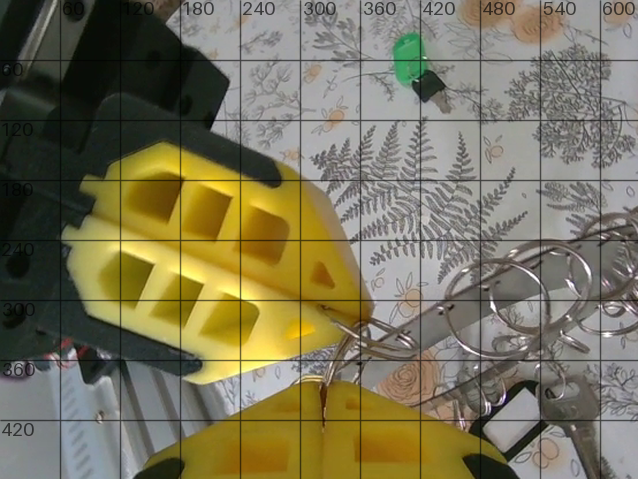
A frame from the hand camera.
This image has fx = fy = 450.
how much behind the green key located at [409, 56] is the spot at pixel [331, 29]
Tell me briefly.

My estimate is 0.063 m.

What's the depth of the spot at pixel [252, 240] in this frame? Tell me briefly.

0.097 m.

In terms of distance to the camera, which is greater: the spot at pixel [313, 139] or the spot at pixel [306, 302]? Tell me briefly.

The spot at pixel [313, 139], by depth.

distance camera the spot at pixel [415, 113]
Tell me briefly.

Roughly 0.305 m.

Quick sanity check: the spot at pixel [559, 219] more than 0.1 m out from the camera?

Yes

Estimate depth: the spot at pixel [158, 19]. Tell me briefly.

0.120 m or so.

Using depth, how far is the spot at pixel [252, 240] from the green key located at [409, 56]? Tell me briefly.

Best guess: 0.265 m.

